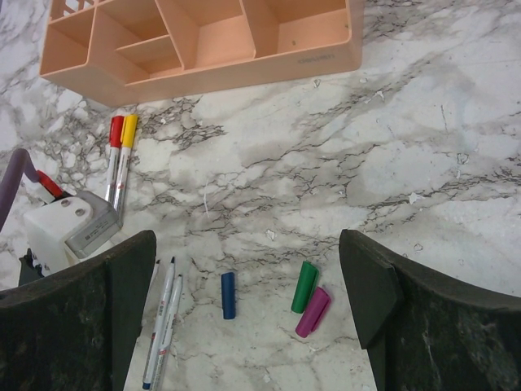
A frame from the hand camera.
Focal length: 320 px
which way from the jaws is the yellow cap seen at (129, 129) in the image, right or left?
Left
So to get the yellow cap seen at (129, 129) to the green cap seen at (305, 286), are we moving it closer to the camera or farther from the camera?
Closer
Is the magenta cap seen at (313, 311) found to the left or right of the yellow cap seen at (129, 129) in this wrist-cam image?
Right
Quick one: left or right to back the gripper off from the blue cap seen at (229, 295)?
Right
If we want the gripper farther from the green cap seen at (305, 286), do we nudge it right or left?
Left
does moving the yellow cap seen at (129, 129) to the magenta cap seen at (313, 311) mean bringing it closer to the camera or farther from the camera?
Closer
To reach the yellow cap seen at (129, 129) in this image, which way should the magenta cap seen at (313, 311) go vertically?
Up
